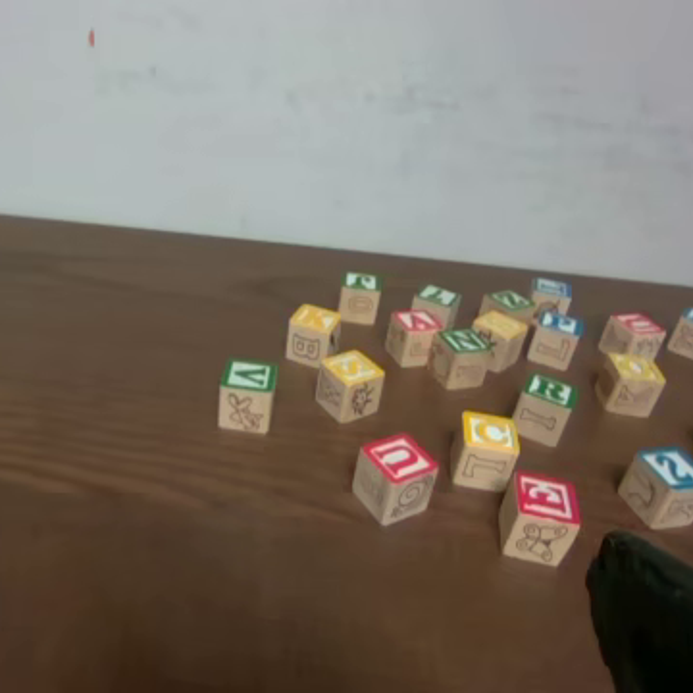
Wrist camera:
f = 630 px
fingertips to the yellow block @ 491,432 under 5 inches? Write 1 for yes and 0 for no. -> 0
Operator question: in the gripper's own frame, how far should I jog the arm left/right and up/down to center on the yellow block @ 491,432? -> 4.5 inches to the right and 4.7 inches down
